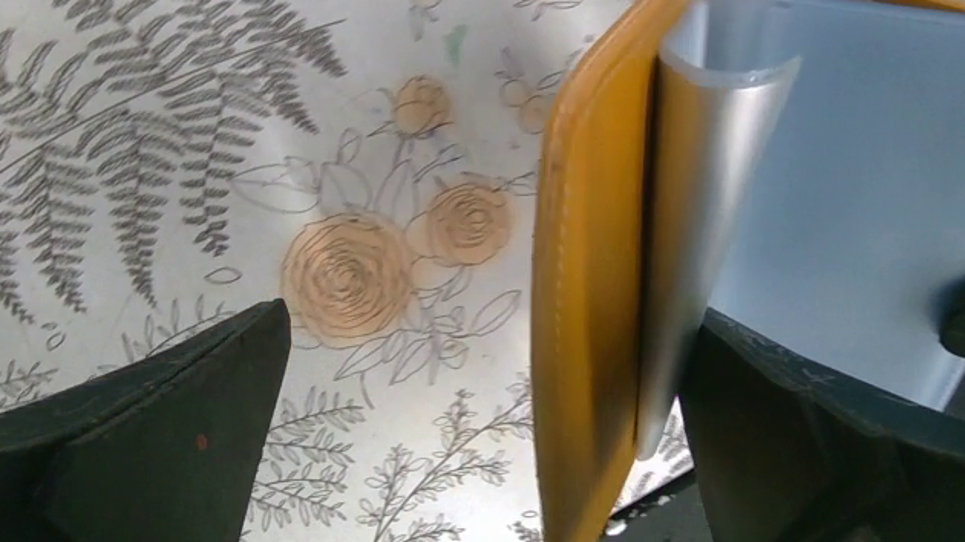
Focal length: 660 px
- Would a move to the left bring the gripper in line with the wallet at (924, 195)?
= No
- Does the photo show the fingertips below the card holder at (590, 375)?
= No
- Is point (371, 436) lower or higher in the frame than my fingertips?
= Lower
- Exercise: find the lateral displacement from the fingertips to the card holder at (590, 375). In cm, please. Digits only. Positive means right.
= 1.8
